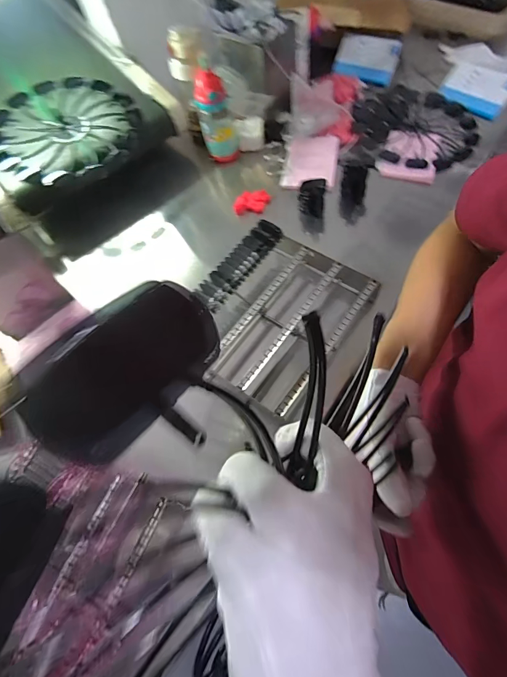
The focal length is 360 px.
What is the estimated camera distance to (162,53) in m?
0.976

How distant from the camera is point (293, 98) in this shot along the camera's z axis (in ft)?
3.143

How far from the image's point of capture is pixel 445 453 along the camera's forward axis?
31.5 cm

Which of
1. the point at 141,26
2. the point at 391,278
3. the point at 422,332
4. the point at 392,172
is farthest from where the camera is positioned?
the point at 391,278

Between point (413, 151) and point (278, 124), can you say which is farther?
point (278, 124)

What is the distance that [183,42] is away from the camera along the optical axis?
763mm

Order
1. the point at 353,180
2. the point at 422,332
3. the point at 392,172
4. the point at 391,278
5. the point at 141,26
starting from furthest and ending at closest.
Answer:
the point at 391,278 → the point at 141,26 → the point at 392,172 → the point at 353,180 → the point at 422,332

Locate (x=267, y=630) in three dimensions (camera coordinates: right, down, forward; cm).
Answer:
(0.7, 12.4, 16.0)

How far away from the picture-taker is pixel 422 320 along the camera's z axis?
382mm

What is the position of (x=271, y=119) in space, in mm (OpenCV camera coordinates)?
(56, -633, 990)

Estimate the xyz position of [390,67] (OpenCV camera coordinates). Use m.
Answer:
(0.413, -0.817, 1.003)

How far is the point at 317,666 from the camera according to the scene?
162mm

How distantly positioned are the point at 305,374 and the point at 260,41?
81.5 cm

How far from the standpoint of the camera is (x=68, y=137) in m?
0.828

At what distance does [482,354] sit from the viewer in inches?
10.90

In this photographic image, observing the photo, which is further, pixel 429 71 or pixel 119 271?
pixel 429 71

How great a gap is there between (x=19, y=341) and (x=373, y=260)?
52.27 inches

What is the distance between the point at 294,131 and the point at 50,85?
60.8cm

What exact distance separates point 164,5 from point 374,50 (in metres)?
0.605

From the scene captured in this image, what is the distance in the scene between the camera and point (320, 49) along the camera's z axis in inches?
38.61

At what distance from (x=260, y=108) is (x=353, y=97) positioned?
28.8 cm

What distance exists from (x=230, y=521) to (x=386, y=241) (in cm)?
160.0
